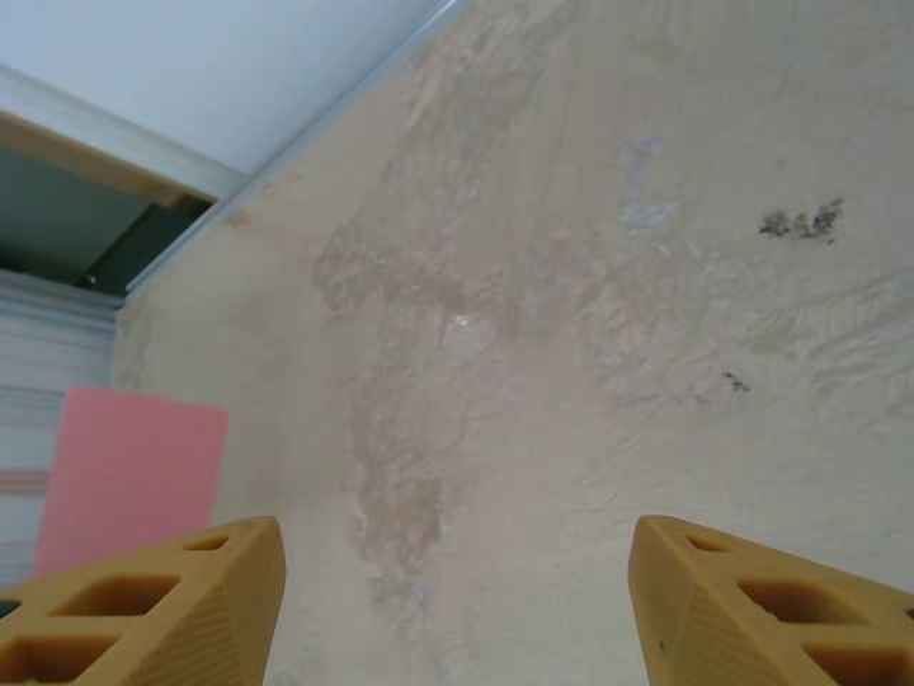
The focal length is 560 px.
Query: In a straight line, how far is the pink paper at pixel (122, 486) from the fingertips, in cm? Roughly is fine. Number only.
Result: 29
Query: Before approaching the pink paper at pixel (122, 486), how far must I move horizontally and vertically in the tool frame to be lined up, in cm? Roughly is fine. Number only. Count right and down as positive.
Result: [-19, 14]
